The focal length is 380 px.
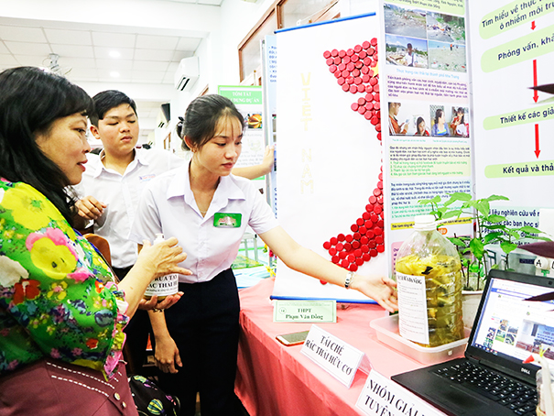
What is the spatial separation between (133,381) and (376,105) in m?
1.32

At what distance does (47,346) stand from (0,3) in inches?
205

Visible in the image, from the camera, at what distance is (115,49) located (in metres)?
6.17

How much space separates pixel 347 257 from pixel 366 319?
0.28 metres

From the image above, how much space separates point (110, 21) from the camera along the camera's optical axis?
15.5 ft

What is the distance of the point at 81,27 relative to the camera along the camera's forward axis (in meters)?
4.82

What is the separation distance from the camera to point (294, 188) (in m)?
1.62

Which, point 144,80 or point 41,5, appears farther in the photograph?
point 144,80

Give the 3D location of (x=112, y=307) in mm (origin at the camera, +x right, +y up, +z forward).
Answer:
(-343, -207, 792)

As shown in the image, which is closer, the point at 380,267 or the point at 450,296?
the point at 450,296

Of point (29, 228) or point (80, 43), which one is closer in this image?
point (29, 228)

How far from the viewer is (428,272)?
2.97ft

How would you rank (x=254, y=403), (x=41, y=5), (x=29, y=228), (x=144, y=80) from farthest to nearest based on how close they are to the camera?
(x=144, y=80) → (x=41, y=5) → (x=254, y=403) → (x=29, y=228)

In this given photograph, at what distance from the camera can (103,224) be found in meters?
1.86

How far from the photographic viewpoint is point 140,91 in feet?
27.3

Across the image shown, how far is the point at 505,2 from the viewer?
4.31ft

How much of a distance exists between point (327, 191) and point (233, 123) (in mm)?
480

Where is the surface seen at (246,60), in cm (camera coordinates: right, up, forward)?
(-38, 186, 475)

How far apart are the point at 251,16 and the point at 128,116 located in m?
3.03

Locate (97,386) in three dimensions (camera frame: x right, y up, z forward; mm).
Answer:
(-382, -379, 809)

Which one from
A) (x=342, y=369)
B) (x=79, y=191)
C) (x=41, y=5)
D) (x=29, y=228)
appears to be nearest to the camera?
(x=29, y=228)

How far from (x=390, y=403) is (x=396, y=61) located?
3.44 ft

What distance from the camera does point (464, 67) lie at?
140 centimetres
